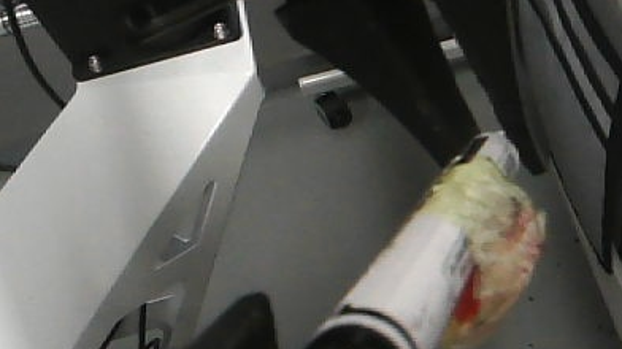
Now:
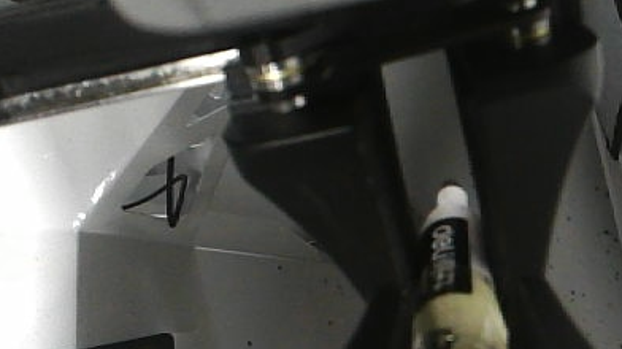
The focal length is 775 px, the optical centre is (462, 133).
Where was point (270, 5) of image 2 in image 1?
moved
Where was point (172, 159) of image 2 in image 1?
[144, 308]
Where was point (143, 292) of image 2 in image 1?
out of view
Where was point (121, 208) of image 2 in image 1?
out of view
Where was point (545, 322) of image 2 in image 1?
on the gripper
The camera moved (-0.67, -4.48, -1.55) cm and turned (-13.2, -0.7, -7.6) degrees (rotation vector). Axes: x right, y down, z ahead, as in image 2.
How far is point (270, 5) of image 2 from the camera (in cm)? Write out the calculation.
Match in image 1: it moved, so can't triangulate
Depth by eye ≈ 6.5 cm
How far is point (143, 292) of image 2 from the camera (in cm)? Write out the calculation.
Match in image 1: out of view, so can't triangulate
Depth by eye ≈ 50.0 cm
